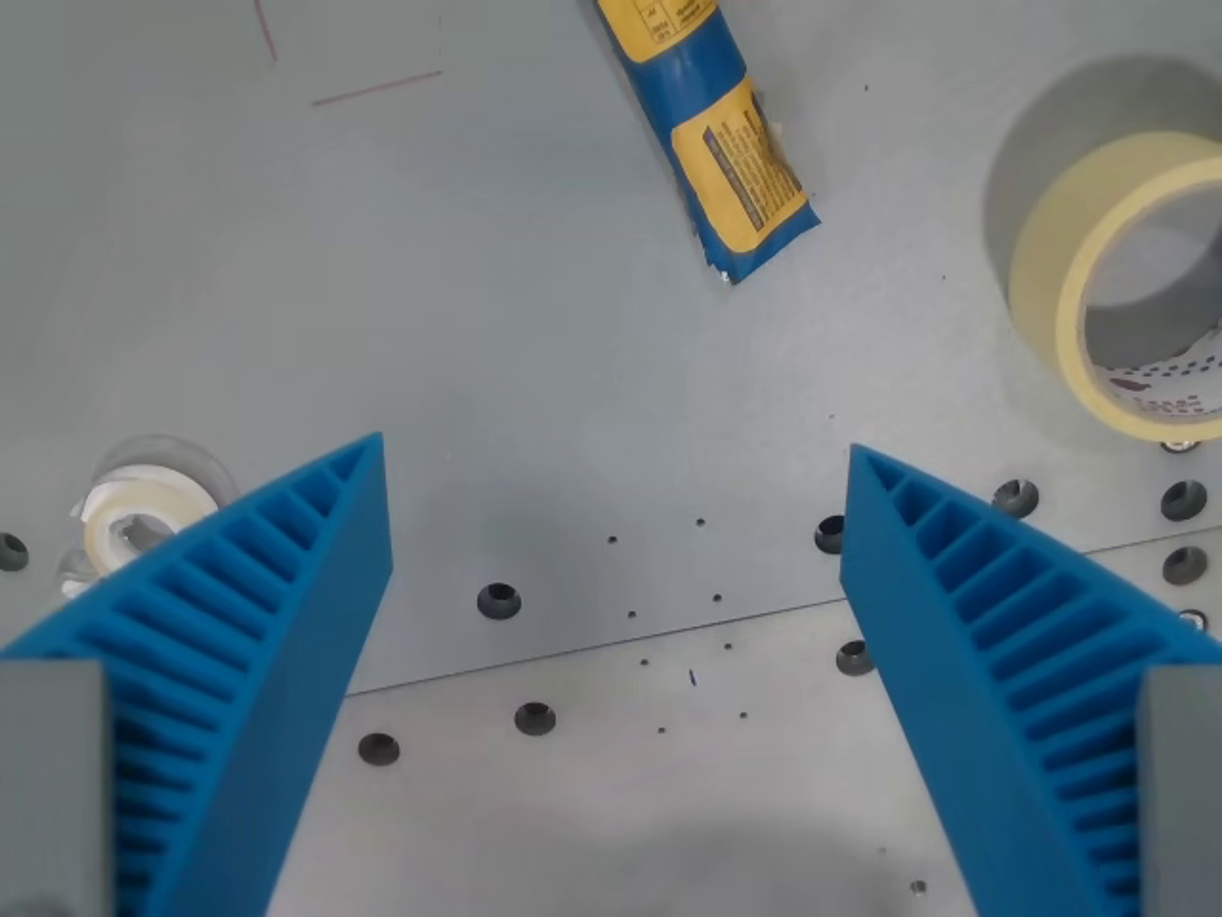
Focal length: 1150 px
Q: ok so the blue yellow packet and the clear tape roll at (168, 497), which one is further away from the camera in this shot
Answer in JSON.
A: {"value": "clear tape roll"}
